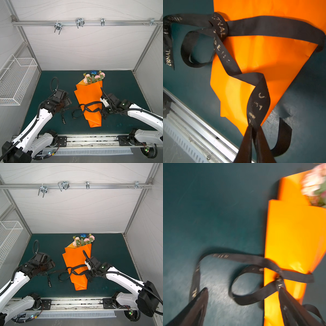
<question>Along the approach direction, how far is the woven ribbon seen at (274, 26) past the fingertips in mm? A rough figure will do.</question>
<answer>Roughly 93 mm</answer>
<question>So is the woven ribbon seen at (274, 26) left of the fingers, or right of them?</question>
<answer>Right</answer>
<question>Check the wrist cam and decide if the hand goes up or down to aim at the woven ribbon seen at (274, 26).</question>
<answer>Up</answer>
